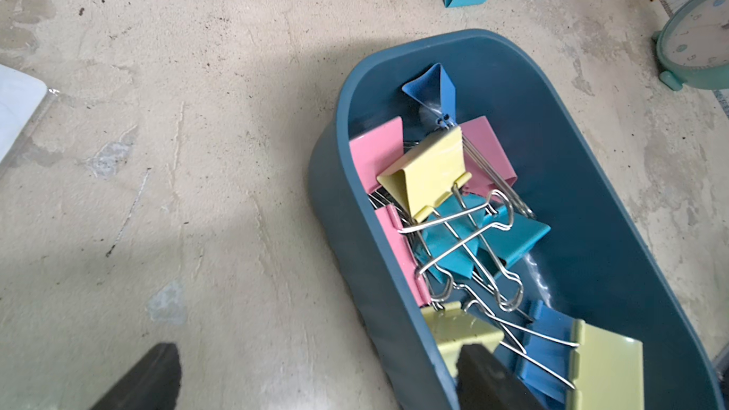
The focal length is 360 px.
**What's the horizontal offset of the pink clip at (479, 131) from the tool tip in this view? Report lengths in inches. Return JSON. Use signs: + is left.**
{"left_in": -3.8}

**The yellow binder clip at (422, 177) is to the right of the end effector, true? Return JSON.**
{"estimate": true}

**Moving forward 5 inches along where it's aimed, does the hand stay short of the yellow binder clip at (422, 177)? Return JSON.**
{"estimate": false}

